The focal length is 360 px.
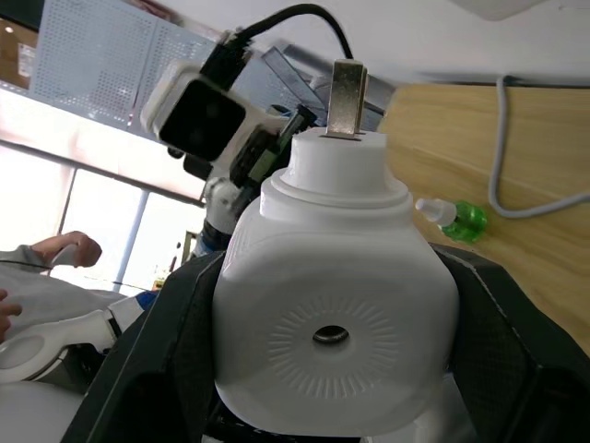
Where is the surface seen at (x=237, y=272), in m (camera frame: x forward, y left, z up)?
(0.073, 0.012, -0.010)

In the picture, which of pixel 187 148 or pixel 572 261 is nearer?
pixel 187 148

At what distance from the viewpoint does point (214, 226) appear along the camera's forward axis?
0.349m

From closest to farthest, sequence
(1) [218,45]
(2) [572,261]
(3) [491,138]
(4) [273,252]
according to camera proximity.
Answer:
(4) [273,252] → (1) [218,45] → (2) [572,261] → (3) [491,138]

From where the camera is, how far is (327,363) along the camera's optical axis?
0.082 meters

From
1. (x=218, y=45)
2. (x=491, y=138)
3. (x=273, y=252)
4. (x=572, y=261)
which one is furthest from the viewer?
(x=491, y=138)

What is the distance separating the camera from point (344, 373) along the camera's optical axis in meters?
0.083

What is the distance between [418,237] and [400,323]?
0.062 feet

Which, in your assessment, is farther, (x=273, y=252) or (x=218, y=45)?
(x=218, y=45)

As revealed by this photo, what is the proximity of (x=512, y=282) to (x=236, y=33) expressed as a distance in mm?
194

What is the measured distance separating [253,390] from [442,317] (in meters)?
0.046

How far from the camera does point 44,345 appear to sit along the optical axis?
1.201 feet

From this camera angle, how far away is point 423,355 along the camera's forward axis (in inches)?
3.15

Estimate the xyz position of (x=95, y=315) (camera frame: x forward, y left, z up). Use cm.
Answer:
(41.1, 23.0, -10.7)

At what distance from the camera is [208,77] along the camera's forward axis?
19.7cm

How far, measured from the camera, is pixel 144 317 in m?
0.069

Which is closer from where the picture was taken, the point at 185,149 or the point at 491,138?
the point at 185,149

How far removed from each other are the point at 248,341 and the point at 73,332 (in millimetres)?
394

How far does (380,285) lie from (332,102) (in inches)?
1.78

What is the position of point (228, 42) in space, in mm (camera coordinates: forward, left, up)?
(200, 38, 100)

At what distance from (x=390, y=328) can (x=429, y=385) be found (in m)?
0.019

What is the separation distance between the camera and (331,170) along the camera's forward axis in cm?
7.6

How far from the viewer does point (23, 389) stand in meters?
0.324
